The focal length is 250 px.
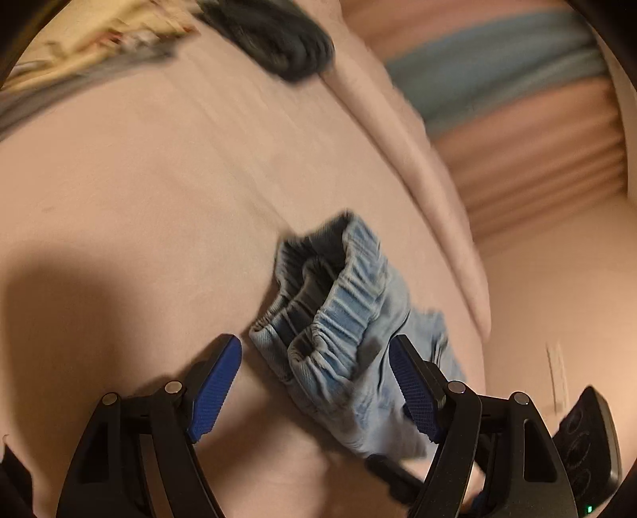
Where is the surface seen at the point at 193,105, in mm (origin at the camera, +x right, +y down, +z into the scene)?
(-92, -123, 136)

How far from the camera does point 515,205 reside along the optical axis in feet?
3.816

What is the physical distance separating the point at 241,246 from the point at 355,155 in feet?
1.003

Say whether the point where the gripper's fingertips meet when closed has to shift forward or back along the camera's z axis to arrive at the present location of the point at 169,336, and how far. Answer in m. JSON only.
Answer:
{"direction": "back", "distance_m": 0.042}

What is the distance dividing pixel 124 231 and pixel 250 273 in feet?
0.238

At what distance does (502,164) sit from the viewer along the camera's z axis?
3.347ft

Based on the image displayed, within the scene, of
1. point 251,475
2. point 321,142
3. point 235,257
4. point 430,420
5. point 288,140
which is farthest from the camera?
point 321,142

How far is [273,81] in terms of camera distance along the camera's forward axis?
24.9 cm

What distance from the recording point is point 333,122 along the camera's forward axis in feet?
1.136

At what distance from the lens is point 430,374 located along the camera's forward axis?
3.13 inches

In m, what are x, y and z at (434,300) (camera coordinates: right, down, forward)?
(0.228, 0.055, 0.434)

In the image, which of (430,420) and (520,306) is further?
(520,306)

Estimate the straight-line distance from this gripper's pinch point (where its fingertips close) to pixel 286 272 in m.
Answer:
0.043

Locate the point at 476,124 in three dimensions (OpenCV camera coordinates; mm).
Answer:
(851, -779, 930)

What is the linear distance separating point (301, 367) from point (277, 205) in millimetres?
116

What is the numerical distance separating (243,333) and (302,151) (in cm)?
19.6

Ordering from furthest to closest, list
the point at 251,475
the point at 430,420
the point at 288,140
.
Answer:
the point at 288,140 > the point at 251,475 > the point at 430,420

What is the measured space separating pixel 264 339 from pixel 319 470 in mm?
96

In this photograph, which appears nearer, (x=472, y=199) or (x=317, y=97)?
(x=317, y=97)

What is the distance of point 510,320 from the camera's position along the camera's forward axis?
1126 millimetres

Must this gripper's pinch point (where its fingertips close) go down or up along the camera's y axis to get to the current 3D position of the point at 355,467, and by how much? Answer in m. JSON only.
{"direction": "down", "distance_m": 0.113}

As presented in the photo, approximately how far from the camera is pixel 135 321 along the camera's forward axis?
78 mm

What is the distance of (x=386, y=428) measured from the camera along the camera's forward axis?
11.6cm

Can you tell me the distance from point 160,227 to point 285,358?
9.0 centimetres

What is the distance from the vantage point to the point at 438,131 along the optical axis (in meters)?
0.985

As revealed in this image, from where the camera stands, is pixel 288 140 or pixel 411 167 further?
pixel 411 167

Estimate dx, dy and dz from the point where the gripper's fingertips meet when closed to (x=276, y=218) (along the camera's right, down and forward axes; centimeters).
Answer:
(-2.8, -7.2, 3.8)
